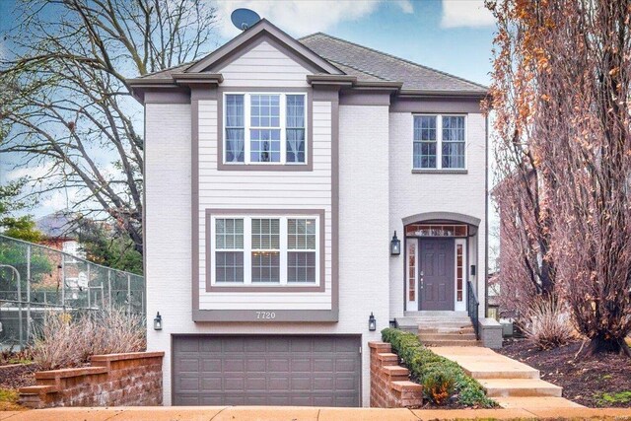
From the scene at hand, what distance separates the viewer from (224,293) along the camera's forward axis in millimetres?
11883

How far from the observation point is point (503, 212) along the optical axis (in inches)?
505

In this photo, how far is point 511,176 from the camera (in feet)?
41.0

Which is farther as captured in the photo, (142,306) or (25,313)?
(142,306)

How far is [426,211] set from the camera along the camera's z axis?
13.1 meters

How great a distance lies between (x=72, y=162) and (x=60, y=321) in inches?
388

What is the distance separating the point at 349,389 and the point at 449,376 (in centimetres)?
512

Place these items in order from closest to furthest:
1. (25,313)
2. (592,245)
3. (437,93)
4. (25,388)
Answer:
(25,388), (592,245), (25,313), (437,93)

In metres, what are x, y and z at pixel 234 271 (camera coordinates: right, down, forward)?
(-1.90, 1.43, 12.00)

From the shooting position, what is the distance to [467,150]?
43.4 ft

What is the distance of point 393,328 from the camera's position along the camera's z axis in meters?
12.1

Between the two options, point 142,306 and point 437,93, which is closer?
point 437,93

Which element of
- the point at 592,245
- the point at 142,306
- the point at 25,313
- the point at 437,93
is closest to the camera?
the point at 592,245

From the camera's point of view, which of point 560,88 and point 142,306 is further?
point 142,306

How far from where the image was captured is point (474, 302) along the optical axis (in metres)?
12.9

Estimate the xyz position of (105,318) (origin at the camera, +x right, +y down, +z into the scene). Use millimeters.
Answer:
(-4399, 2277, 10773)

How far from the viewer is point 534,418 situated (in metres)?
6.61

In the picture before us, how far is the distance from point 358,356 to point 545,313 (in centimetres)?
439

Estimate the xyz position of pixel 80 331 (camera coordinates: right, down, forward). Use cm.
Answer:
(-452, 233, 987)

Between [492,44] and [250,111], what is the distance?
6063 millimetres

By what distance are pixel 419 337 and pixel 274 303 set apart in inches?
143

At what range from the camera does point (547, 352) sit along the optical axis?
429 inches

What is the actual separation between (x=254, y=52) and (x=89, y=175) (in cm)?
1003
